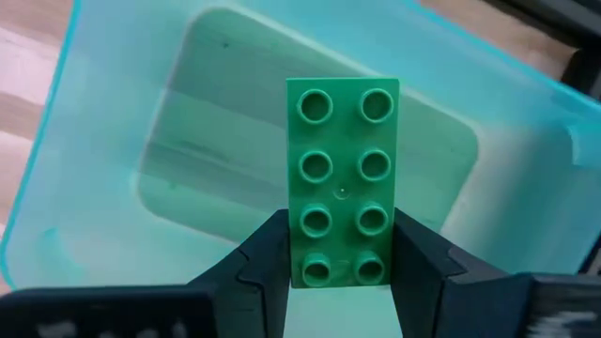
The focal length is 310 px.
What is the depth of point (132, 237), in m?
0.156
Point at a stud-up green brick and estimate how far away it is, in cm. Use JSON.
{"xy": [343, 109], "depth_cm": 8.4}
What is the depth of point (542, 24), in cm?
16.0
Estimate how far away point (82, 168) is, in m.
0.146
